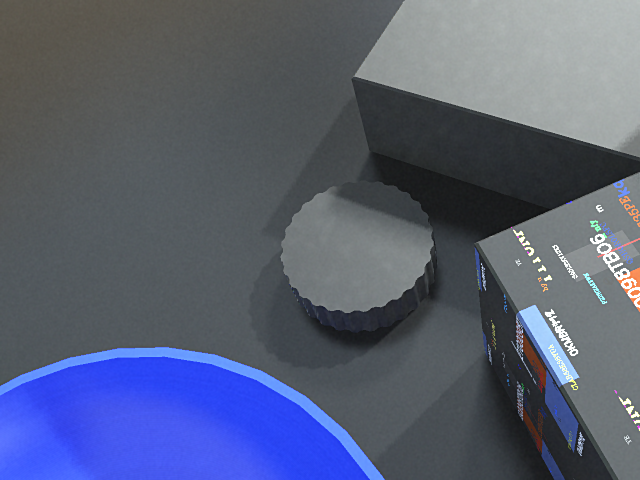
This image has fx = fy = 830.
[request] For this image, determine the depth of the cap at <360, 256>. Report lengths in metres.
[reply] ~0.285m.
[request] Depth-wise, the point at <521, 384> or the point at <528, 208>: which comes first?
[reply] The point at <521, 384>.
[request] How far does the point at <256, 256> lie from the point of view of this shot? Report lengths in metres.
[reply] ~0.312m.
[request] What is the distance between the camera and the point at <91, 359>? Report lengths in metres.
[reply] ~0.252m.
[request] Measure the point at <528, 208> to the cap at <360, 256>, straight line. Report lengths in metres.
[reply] ~0.065m.
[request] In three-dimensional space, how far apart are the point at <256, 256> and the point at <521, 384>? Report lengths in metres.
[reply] ~0.117m.
